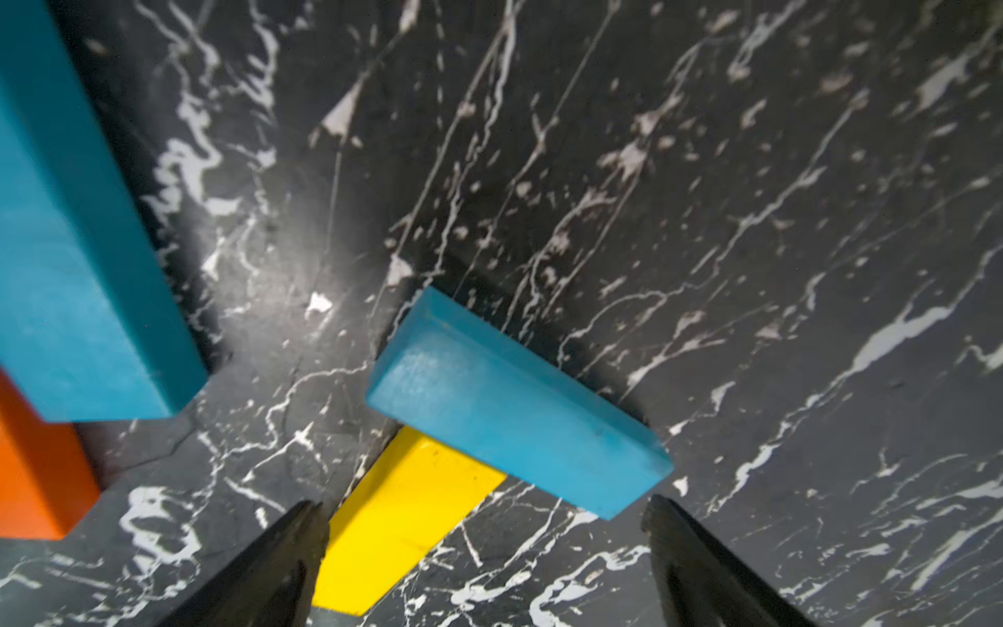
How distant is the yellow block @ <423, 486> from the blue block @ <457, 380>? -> About 39 mm
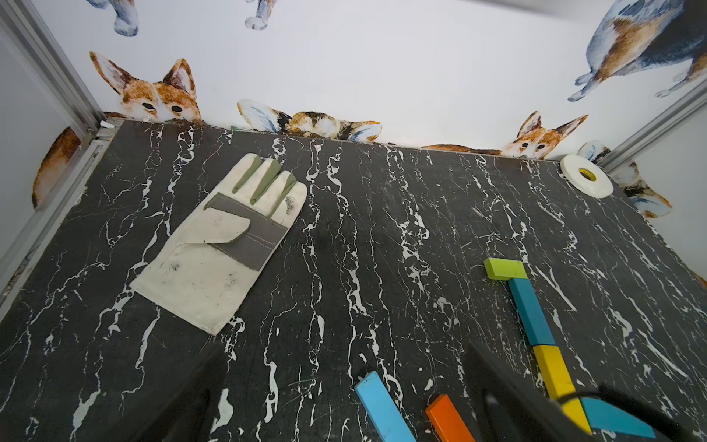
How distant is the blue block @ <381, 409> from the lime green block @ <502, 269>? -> About 275 mm
